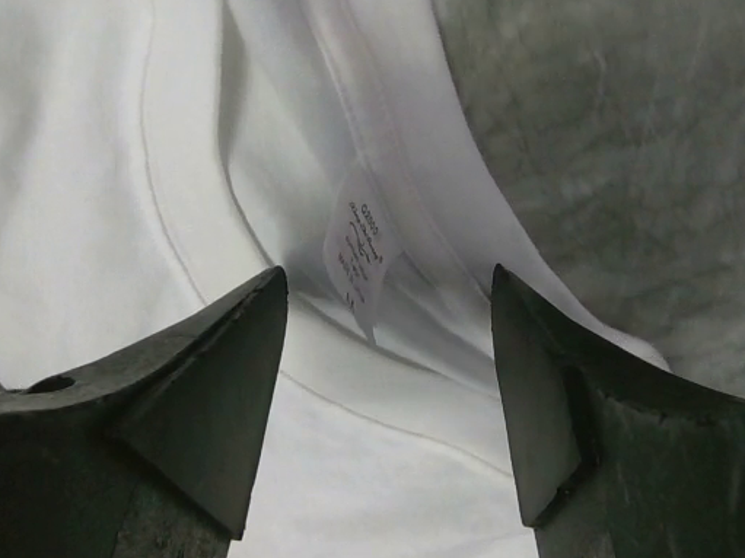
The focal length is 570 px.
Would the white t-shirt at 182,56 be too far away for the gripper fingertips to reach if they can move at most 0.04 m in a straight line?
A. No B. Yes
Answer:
B.
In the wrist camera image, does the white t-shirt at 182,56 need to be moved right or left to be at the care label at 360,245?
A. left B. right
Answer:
B.
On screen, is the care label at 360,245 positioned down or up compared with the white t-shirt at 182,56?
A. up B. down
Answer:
B.
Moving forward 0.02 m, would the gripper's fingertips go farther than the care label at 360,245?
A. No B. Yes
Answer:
B.
